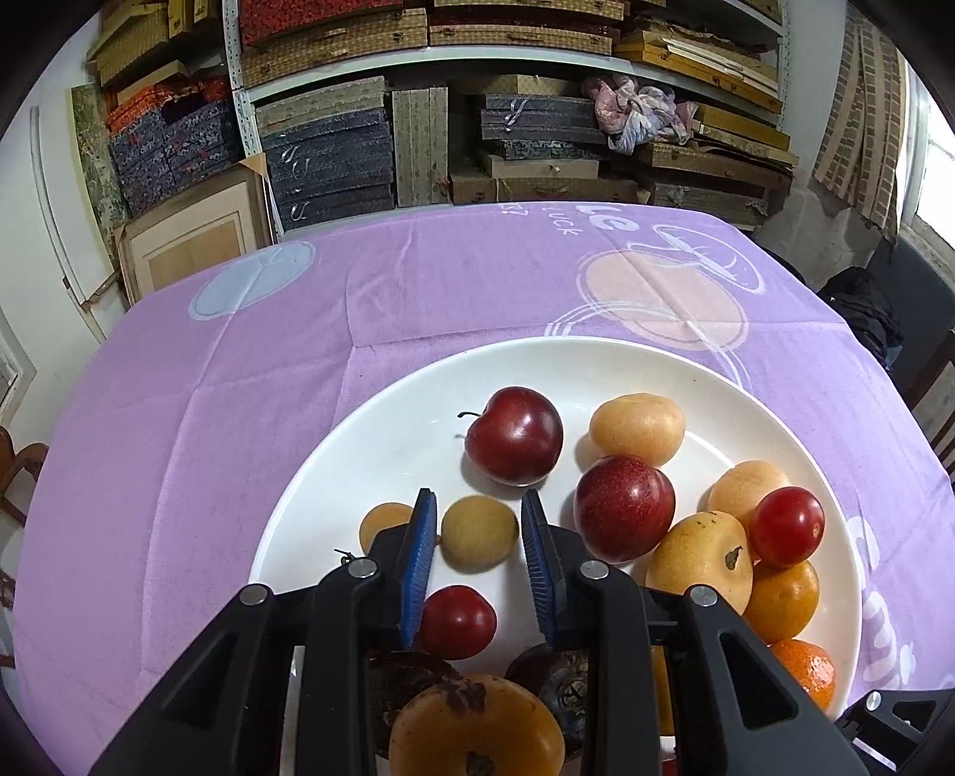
[request] I'd like to know the width of the plum. Measure in cm.
[reply] 4 cm
[request] Which of the shelving and the small tan fruit is at the greater distance from the camera?
[reply] the shelving
[request] how far between the shelving at pixel (477, 107) and the plum at pixel (514, 434)
Measure in cm.
[reply] 115 cm
[request] Out of the plate and the cherry tomato, which is closer in?
[reply] the cherry tomato
